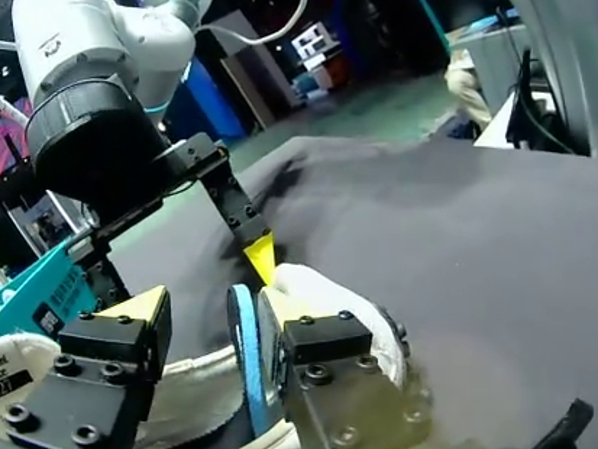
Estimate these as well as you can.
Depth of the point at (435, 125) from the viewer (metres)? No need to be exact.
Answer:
approximately 2.2m
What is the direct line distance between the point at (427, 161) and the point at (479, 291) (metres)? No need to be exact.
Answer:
approximately 0.2m
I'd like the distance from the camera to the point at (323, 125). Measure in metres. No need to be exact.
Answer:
approximately 4.0m
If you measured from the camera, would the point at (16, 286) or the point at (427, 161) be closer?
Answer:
the point at (427, 161)
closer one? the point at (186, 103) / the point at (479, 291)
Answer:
the point at (479, 291)
